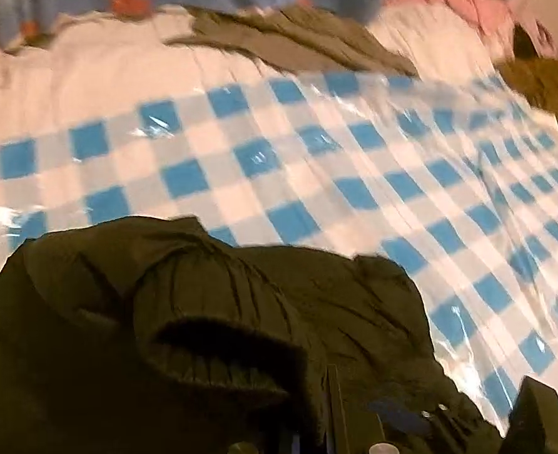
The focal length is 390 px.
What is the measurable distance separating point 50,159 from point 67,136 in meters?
0.04

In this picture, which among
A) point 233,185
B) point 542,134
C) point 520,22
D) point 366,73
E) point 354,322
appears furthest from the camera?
point 520,22

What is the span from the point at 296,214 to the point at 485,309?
0.29 m

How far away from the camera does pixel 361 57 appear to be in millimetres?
701

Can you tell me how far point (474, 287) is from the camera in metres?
0.50

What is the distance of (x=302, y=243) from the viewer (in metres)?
0.49

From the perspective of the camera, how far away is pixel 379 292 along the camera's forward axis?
0.42m

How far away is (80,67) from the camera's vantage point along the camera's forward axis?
51.5 cm

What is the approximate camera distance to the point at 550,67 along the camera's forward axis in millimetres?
959

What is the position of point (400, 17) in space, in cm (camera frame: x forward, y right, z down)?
(96.8, 33.0, -61.7)

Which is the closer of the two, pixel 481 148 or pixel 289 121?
pixel 289 121

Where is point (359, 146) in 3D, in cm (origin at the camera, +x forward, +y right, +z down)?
(61.2, 12.7, -13.2)

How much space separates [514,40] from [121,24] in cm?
118.6

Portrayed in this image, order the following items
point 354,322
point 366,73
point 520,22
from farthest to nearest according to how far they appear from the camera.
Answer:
1. point 520,22
2. point 366,73
3. point 354,322

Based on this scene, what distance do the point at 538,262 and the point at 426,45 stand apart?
2.158 ft

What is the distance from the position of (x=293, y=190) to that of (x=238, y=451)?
18.50 inches

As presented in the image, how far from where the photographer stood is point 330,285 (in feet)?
1.37

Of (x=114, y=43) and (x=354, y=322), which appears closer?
(x=354, y=322)

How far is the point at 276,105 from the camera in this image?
59.9cm

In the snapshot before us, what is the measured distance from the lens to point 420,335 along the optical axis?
0.40m

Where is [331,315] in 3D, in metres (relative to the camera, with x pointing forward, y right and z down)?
(0.387, 0.054, 0.090)

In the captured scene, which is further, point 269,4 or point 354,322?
point 269,4

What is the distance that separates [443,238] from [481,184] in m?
0.20
